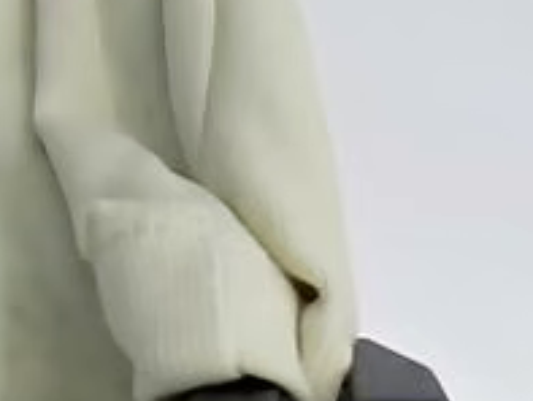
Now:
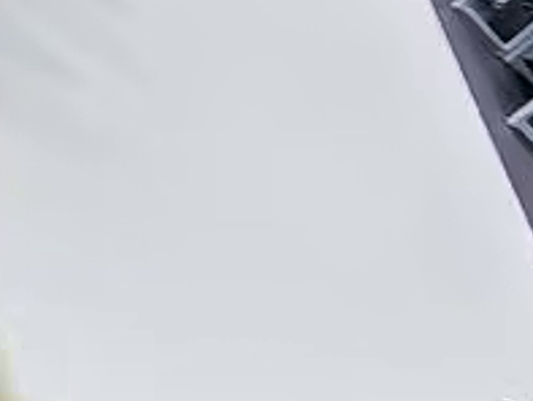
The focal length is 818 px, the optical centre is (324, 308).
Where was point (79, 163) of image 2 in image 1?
[448, 95]
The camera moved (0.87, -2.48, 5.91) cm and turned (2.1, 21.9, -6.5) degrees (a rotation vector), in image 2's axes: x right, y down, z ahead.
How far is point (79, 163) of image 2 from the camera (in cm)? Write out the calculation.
Same point in image 1: (448, 95)
Lens distortion: small
Without the rotation = (448, 95) rotated by (-2.1, -21.9, 6.5) degrees = (154, 122)
Disparity in x = 154 - 79 = 75 px
Pixels from centre = 154 - 324 = -170 px
Depth = (focal length * move right - pixels from centre * move ahead) / disparity = (818 * 0.87 - (-170) * 5.91) / 75 = (711.66 - (-1004.7)) / 75 = 1716.36 / 75 = 22.9 cm
